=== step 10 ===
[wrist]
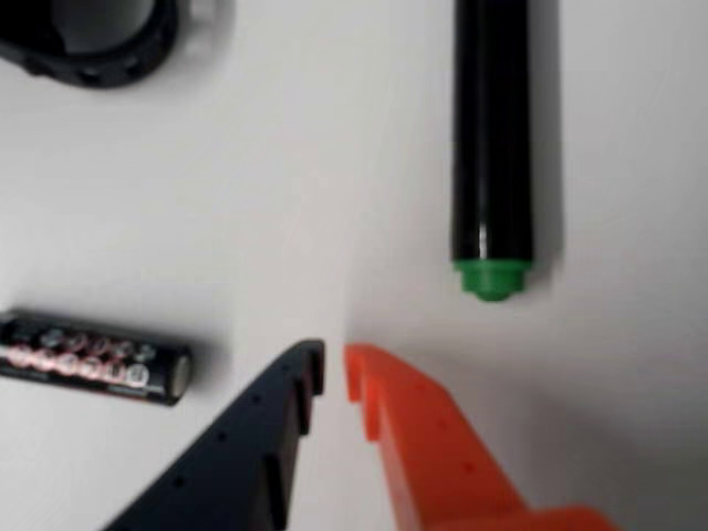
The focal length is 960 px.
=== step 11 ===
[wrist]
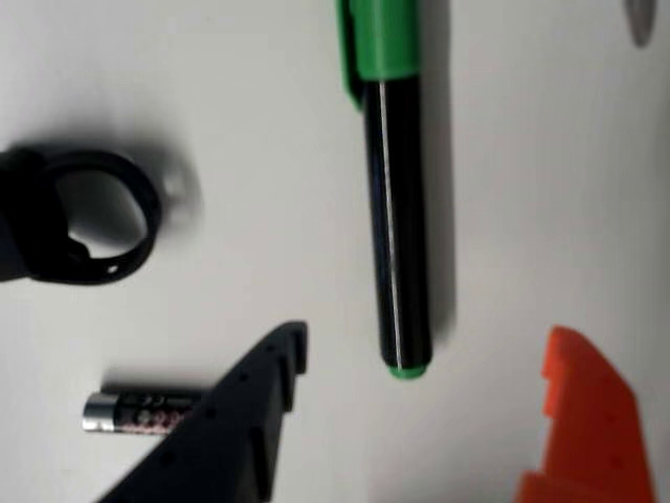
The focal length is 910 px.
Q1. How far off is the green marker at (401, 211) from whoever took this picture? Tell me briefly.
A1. About 15.5 centimeters from the camera.

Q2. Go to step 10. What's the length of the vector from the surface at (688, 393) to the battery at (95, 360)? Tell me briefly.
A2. 7.5 centimeters

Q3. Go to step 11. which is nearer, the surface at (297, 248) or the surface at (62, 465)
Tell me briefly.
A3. The nearer one is the surface at (297, 248).

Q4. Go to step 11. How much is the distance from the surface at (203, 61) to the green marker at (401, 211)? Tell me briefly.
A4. 4.3 centimeters

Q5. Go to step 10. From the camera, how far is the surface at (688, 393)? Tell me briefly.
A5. Roughly 12.4 centimeters from the viewpoint.

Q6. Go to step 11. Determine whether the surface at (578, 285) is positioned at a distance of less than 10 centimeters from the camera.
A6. nope

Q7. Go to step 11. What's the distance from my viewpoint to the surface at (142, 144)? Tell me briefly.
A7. Somewhere near 16.2 centimeters.

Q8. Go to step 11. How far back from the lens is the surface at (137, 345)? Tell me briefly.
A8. Roughly 17.9 centimeters.

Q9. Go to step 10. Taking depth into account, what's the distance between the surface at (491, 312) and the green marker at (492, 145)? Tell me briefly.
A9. Around 2.2 centimeters.

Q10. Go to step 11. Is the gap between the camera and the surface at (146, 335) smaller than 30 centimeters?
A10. yep

